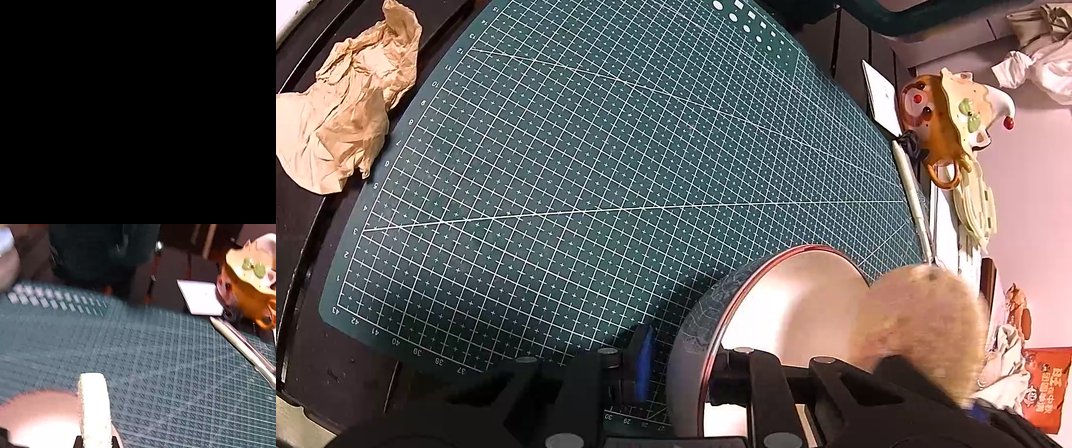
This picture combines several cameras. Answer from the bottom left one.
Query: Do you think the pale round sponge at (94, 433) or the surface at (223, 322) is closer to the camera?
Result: The pale round sponge at (94, 433).
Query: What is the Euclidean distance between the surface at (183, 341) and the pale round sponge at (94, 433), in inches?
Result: ~9.3 inches.
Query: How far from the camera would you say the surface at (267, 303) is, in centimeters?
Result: ~32.9 centimeters.
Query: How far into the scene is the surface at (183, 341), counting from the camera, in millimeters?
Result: ~324 millimeters.
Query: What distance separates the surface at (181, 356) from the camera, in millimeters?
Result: ~308 millimeters.
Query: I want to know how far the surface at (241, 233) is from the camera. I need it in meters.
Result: ~1.496 meters.
